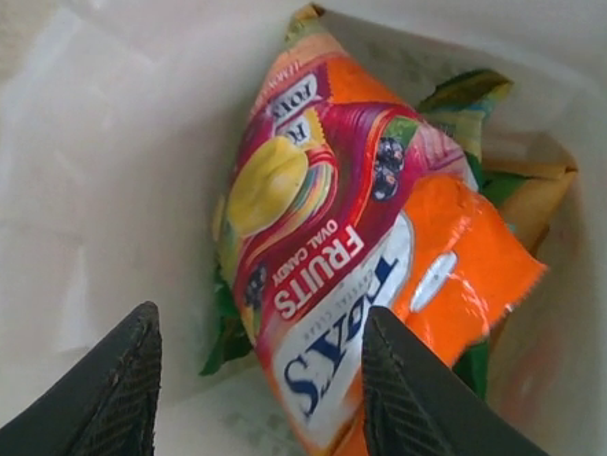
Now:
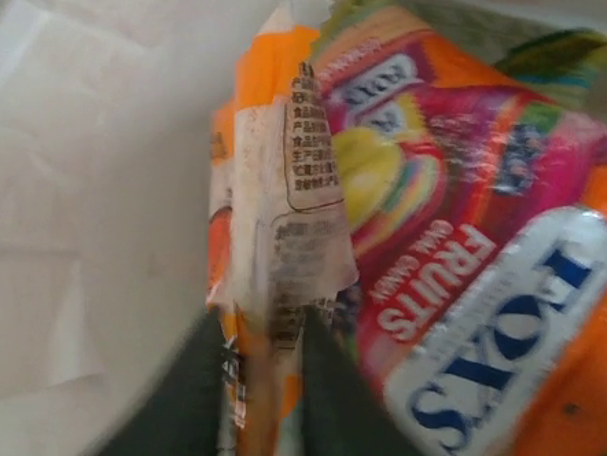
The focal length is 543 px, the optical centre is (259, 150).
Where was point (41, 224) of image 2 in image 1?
[58, 203]
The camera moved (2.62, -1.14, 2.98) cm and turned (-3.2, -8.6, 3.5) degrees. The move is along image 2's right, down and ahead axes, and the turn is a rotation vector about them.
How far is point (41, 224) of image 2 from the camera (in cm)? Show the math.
Same point in image 1: (58, 203)
Lens distortion: small
Corrected for the turn = (58, 203) rotated by (3.2, 8.6, -3.5) degrees = (150, 180)
Parallax in x = 150 - 41 = 109 px
Pixels from centre = 150 - 259 = -109 px
Depth = (focal length * move right - pixels from centre * move ahead) / parallax = (543 * 2.62 - (-109) * 2.98) / 109 = (1422.66 - (-324.82)) / 109 = 1747.48 / 109 = 16.0 cm
